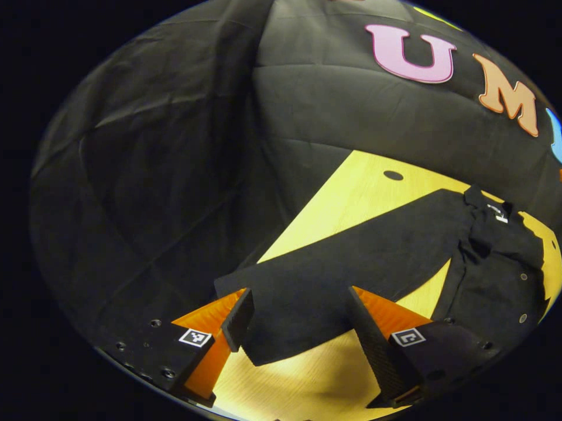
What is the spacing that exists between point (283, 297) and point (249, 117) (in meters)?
0.688

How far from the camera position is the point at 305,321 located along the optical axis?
0.147 m

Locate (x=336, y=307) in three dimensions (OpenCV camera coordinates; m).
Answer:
(0.053, 0.111, 0.156)

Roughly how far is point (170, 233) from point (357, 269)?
1.313 ft

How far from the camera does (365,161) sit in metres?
0.452

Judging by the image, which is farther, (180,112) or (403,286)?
(180,112)

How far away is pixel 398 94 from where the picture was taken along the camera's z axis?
1.233 feet

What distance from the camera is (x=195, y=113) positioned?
365 mm

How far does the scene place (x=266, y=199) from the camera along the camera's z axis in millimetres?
752

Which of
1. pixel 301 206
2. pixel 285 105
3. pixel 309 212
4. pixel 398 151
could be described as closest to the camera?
pixel 309 212

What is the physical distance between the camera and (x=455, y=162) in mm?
377

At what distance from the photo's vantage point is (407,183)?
35.2cm

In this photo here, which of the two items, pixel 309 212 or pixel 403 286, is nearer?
pixel 403 286

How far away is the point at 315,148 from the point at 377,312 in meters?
0.635

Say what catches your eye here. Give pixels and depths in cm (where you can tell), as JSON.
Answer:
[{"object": "yellow worktop", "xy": [361, 184], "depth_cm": 35.1}, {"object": "black garment", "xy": [490, 280]}]

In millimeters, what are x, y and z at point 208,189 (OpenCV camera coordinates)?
(-199, -66, 478)

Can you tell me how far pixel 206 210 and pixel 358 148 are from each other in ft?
1.716

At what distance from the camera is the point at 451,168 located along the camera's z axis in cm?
39.5
